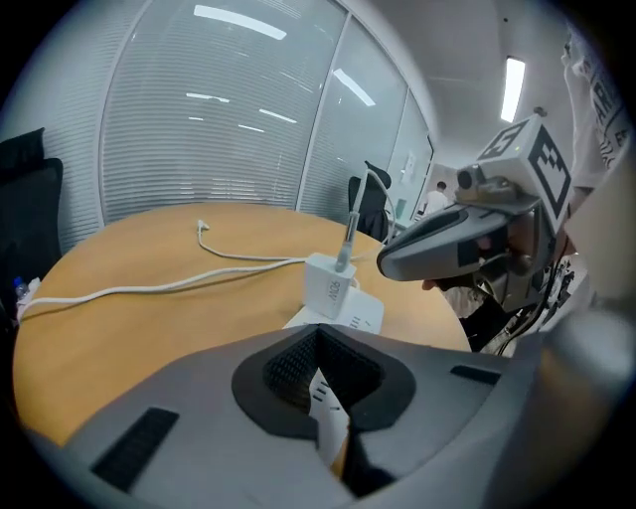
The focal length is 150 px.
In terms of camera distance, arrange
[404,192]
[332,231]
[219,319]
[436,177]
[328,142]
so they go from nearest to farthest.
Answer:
1. [219,319]
2. [332,231]
3. [328,142]
4. [404,192]
5. [436,177]

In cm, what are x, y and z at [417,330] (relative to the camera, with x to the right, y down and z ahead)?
(15.9, 12.5, 19.4)

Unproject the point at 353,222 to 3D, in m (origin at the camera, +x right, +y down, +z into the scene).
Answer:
(0.032, -0.026, 0.128)

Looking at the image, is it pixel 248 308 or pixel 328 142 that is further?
pixel 328 142

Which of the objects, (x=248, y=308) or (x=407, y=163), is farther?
(x=407, y=163)

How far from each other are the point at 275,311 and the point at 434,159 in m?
3.93

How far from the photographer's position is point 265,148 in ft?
2.19

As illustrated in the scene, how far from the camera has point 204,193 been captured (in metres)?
0.59

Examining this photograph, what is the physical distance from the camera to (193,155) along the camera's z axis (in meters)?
0.48

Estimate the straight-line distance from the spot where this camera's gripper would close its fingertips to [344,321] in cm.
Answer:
5.6

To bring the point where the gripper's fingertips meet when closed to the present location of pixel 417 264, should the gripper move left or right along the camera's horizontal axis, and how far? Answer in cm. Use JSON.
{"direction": "right", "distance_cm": 6.5}

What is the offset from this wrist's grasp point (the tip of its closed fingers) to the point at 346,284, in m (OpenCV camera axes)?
(0.019, -0.023, 0.024)

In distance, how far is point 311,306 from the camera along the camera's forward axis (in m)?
0.16

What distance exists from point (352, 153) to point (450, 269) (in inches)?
49.35

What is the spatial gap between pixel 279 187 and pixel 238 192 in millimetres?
240

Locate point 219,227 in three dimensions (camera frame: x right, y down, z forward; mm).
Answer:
(-273, -69, 373)

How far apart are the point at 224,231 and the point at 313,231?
11.07 inches

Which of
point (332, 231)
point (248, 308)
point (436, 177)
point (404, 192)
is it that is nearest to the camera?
point (248, 308)

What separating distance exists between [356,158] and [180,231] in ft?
4.12

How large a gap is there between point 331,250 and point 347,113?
1071 millimetres

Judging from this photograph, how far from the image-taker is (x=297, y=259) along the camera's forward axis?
0.30 metres

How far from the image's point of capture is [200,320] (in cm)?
13.3

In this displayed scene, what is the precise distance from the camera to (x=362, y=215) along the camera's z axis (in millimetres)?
1036

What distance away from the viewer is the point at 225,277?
0.20 meters

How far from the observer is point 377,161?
4.191ft

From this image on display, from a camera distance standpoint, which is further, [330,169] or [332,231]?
[330,169]

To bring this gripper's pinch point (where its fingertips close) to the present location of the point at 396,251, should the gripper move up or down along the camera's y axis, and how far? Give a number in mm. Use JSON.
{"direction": "up", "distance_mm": 54}
